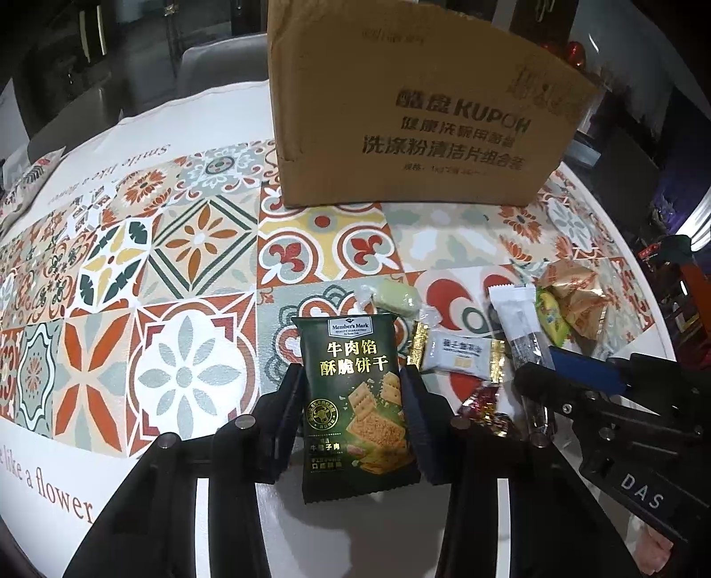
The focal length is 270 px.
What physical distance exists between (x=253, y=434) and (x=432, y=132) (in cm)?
18.1

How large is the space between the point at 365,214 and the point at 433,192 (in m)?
0.06

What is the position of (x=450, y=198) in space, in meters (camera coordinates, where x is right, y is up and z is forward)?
(0.081, 0.085, 0.202)

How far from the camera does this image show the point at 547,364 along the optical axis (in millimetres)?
123

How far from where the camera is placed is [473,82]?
10.7 centimetres

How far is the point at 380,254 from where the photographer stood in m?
0.17

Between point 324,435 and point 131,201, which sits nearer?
point 324,435

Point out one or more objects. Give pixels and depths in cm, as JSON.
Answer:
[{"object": "dark green cracker packet", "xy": [355, 400], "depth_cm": 11.0}, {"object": "patterned tile cloth", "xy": [177, 249], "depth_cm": 16.5}]

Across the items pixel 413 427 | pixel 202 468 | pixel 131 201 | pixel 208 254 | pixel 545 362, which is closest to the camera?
pixel 202 468

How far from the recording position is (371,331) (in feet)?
0.41

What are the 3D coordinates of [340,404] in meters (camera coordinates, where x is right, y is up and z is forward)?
(-0.005, -0.043, 0.109)

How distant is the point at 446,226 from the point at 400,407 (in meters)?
0.14

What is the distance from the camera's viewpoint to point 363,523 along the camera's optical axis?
9.9cm

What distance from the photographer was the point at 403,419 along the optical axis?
0.11 metres

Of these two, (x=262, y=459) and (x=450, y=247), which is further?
(x=450, y=247)

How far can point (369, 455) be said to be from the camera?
0.10 meters

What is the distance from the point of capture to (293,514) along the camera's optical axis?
9.9 centimetres

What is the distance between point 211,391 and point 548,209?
0.34m
